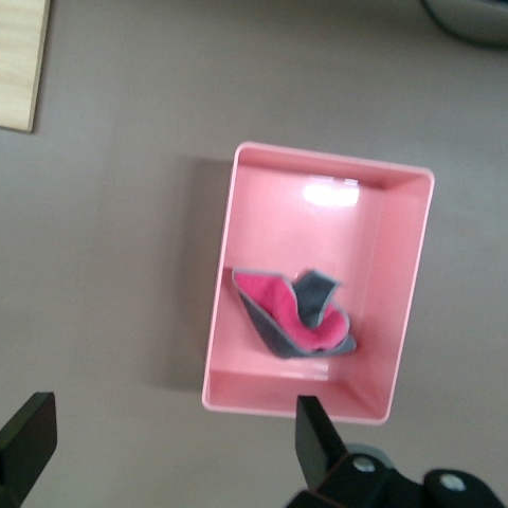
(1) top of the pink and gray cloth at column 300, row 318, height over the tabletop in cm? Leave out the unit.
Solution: 7.2
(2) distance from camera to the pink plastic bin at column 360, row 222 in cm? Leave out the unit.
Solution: 58.9
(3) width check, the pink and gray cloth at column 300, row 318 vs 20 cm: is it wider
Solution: no
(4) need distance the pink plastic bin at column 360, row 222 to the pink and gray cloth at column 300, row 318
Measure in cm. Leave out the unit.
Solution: 16.3
